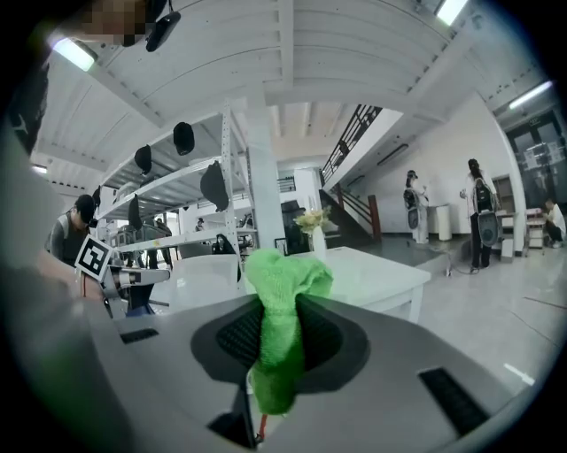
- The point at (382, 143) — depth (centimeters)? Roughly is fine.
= 244
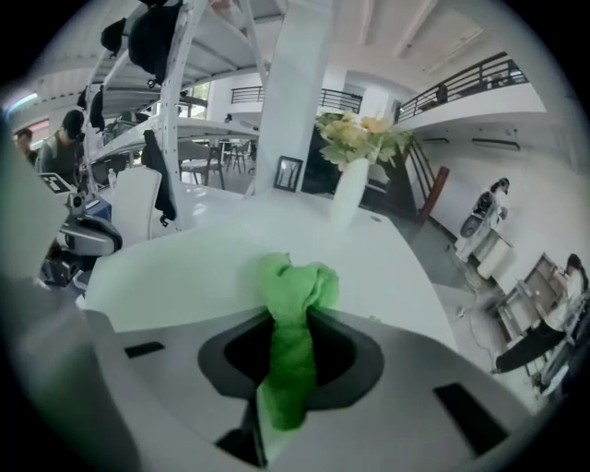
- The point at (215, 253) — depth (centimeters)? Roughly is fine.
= 24
